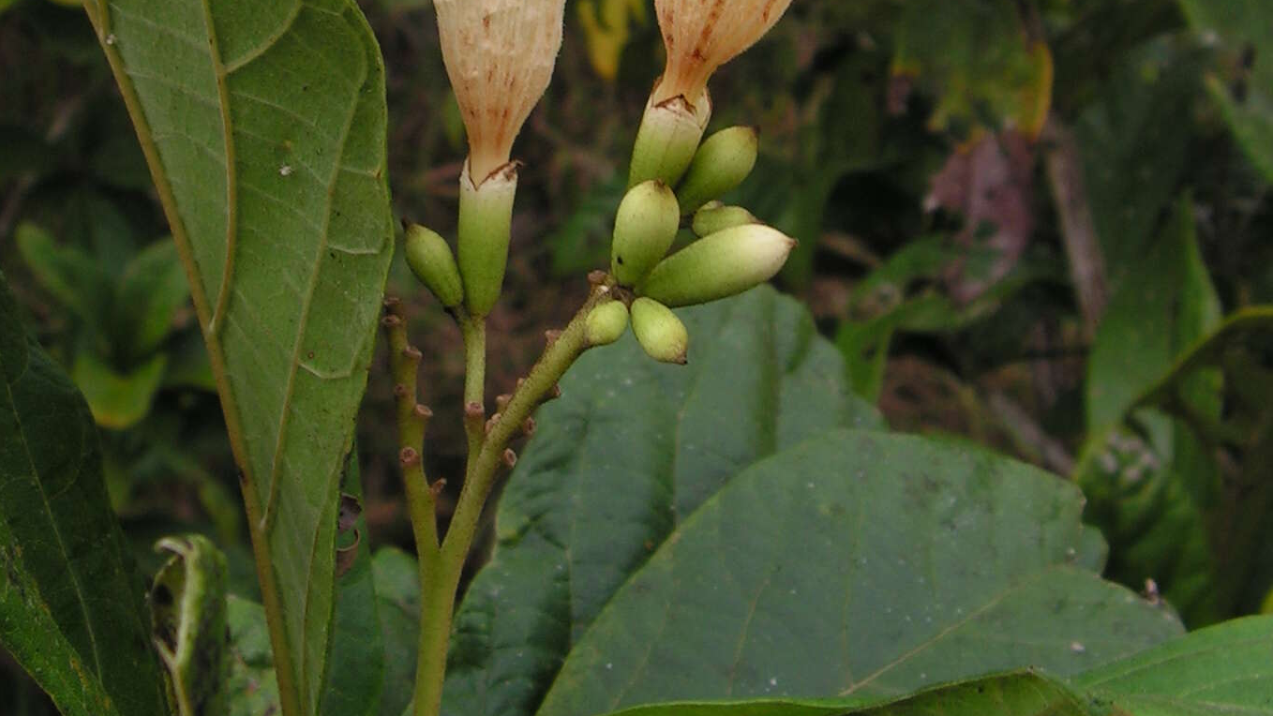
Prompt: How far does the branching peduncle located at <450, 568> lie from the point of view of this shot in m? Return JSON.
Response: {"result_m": 0.187}

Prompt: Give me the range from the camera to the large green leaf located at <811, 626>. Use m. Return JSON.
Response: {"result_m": 0.216}

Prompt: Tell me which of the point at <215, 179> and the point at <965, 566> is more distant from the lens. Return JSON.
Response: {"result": "point at <965, 566>"}

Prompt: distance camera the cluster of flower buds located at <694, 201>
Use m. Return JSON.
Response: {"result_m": 0.201}

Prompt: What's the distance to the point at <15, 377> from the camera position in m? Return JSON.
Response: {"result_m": 0.196}

